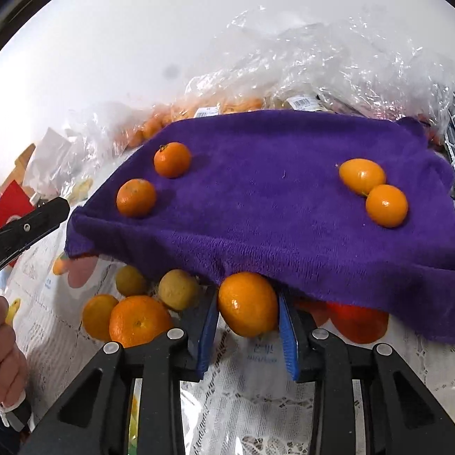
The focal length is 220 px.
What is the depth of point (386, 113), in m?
0.211
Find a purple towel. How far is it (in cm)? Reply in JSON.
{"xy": [272, 203], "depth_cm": 17.5}
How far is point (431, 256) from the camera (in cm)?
9.9
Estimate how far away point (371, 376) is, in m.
0.059
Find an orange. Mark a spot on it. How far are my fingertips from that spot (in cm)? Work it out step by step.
Where the fingertips would meet: pixel (248, 297), depth ≈ 12.9 cm
Orange: pixel (248, 303), depth ≈ 10.0 cm
Ahead = object depth − fingertip depth = 10.0 − 12.9 = -2.9 cm
Right of the fingertips ≈ 0.0 cm
Down from the fingertips ≈ -0.5 cm
Total distance = √(ahead² + right² + down²) = √((-2.9)² + 0.0² + (-0.5)²) = 2.9 cm
